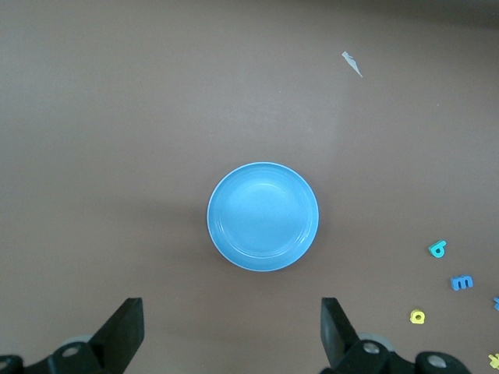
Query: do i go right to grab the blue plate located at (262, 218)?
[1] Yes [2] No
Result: 1
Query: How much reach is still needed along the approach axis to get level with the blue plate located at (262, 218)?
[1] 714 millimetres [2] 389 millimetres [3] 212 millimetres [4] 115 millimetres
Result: 2
